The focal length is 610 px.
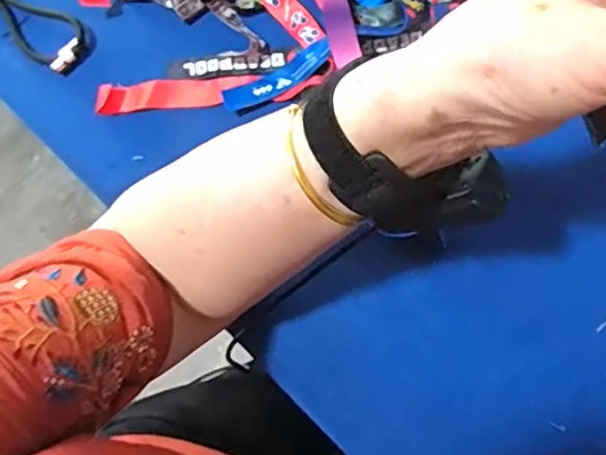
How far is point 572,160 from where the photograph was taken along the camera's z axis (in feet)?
1.24

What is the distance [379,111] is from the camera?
0.23 metres

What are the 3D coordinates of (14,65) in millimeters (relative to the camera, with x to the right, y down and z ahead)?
(-220, -129, 510)

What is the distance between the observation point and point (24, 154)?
1354 millimetres

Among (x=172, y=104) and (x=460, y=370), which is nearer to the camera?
(x=460, y=370)

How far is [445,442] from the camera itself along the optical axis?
1.297 feet

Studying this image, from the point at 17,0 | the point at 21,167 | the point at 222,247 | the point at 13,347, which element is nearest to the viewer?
the point at 13,347

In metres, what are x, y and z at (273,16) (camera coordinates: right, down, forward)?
(-0.021, -0.161, 0.460)

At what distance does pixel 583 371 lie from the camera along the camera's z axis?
0.38 metres

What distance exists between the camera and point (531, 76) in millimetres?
192

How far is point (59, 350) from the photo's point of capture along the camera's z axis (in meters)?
0.30

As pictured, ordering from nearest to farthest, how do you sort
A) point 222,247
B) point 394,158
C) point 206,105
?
point 394,158 → point 222,247 → point 206,105

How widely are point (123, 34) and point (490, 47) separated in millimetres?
368

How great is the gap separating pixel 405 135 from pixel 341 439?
0.24 meters

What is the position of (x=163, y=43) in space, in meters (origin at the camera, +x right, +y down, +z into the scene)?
(-0.104, -0.144, 0.484)

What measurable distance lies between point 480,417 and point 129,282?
0.23 meters

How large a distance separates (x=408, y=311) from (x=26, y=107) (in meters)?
0.33

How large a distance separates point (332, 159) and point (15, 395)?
16.0 centimetres

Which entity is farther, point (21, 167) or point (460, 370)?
point (21, 167)

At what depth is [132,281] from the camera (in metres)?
0.33

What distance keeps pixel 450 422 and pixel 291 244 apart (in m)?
0.17

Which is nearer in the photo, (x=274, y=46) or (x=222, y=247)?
(x=222, y=247)

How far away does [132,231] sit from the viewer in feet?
1.16
